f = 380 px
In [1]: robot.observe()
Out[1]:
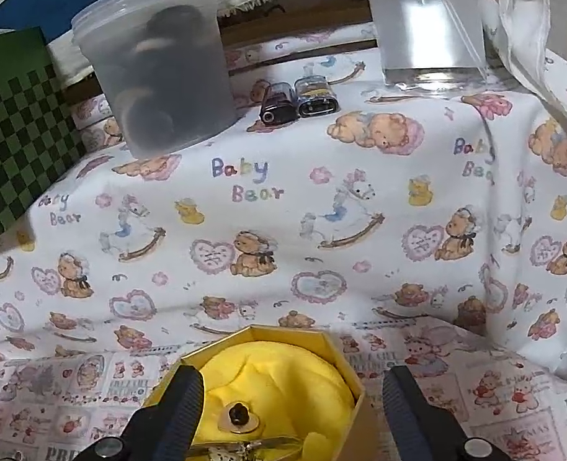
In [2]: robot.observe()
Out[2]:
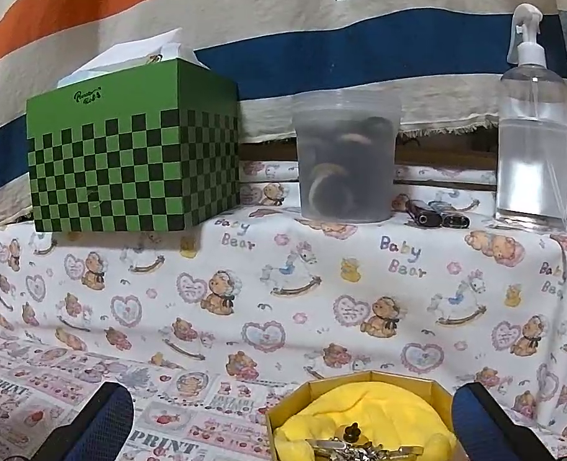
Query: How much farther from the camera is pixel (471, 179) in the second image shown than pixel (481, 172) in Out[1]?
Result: 15.9 centimetres
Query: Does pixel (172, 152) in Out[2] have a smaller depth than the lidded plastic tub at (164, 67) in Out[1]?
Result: nope
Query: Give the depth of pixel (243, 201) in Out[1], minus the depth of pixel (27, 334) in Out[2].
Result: -16.9 centimetres
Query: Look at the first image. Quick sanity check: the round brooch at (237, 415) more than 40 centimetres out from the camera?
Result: nope
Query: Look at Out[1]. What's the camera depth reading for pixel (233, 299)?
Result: 25.3 centimetres
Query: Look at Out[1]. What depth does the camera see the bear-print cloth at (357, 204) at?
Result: 20.7 centimetres
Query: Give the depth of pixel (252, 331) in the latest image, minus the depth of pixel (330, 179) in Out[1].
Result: 10.5 centimetres
